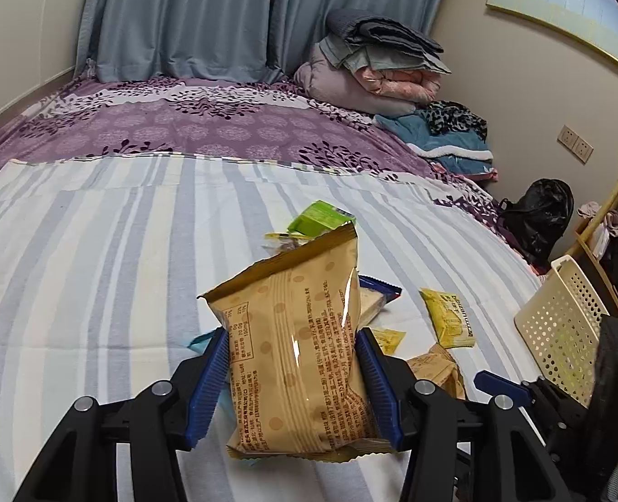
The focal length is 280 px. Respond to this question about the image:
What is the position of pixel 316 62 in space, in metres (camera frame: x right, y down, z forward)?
(0.051, -0.946, 1.174)

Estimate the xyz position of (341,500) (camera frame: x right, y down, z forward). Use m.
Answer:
(0.025, 0.166, 0.131)

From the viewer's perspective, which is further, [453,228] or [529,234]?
[529,234]

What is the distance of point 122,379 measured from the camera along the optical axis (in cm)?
15.2

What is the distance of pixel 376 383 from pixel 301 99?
126.3 centimetres

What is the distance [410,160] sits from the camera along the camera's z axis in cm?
96.3

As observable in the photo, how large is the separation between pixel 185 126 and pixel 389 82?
0.960 metres

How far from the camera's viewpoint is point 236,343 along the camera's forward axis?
4.34 inches

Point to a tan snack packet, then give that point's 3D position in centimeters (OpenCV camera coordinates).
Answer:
[294,348], at (-0.5, 3.7, 10.1)

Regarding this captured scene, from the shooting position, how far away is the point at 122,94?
780 millimetres

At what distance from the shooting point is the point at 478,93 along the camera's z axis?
1.099 meters

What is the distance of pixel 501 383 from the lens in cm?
17.0

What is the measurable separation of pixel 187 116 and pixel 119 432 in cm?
86.8

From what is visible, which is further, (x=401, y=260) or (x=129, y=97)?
(x=129, y=97)

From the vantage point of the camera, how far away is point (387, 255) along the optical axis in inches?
13.85

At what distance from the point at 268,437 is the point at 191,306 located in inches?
6.18

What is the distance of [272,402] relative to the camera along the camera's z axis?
93mm
